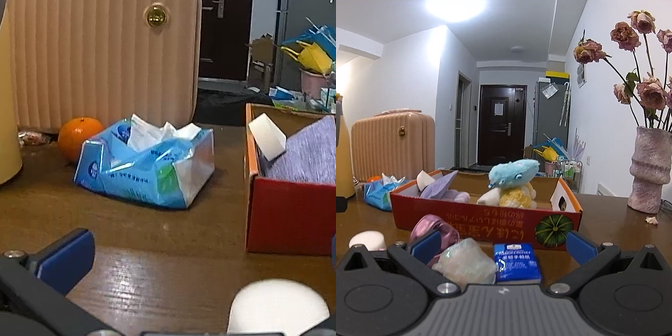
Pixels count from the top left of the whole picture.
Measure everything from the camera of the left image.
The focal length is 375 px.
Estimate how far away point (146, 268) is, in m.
0.277
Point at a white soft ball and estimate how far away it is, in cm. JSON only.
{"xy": [277, 306], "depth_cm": 20.3}
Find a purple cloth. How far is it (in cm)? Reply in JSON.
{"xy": [309, 153], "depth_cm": 35.0}
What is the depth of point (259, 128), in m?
0.368
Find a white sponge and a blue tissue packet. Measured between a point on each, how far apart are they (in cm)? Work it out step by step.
White sponge: at (267, 138), depth ≈ 36.4 cm
Blue tissue packet: at (147, 161), depth ≈ 36.8 cm
Difference across the image ≈ 12.0 cm
Depth difference = 36.8 - 36.4 = 0.4 cm
Distance = √(difference across the image² + depth difference²) = √(12.0² + 0.4²) = 12.0 cm
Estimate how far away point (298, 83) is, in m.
3.038
